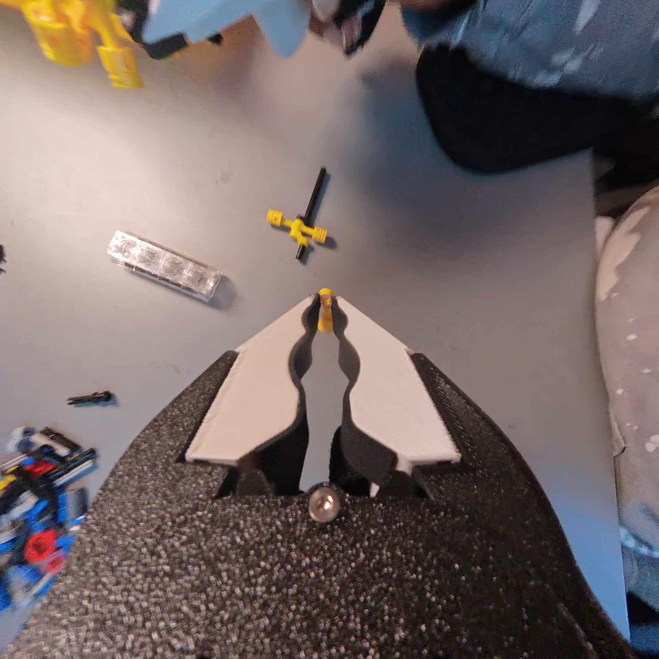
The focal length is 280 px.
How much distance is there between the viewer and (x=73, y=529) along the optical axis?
0.555 ft

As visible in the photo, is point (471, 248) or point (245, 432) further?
point (471, 248)

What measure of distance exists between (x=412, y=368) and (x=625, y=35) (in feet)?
0.896

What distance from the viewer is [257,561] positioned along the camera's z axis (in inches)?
1.77

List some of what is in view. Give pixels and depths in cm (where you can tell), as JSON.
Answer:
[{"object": "black pin", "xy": [89, 397], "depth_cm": 17.8}, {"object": "clear brick", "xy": [164, 271]}, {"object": "black axle", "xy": [315, 195], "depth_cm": 20.8}]

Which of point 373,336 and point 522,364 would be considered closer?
point 373,336

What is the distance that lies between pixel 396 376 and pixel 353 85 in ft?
0.829

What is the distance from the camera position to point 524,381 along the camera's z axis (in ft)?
0.735

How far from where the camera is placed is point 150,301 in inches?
7.63

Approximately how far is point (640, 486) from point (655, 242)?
187 mm

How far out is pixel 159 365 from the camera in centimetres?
19.1

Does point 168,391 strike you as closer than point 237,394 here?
No

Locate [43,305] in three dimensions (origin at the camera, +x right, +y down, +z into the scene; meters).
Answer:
(-0.191, -0.016, 0.185)

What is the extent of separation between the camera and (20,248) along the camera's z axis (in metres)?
0.186

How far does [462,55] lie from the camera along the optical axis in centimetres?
21.2

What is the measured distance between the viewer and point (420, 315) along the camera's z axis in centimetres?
21.8

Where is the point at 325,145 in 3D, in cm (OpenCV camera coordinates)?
(-0.3, -14.5, 21.8)

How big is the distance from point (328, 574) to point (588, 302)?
0.301 meters
